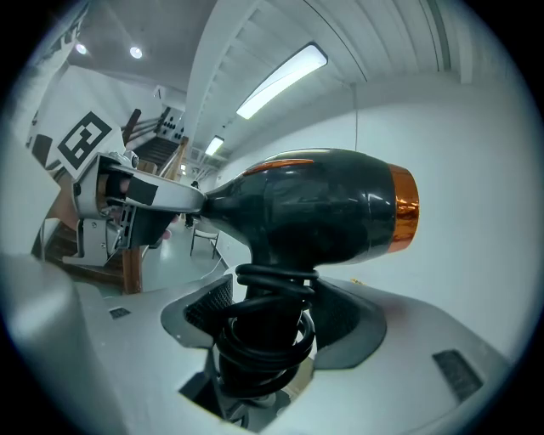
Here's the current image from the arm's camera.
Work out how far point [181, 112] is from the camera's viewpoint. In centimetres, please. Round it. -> About 413 cm
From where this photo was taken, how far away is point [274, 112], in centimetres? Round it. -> About 158 cm
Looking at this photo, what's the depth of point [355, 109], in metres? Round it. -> About 0.78 m
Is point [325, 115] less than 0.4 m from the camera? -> Nope
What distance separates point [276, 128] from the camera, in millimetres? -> About 1688 mm
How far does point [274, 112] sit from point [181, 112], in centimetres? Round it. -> About 586 cm
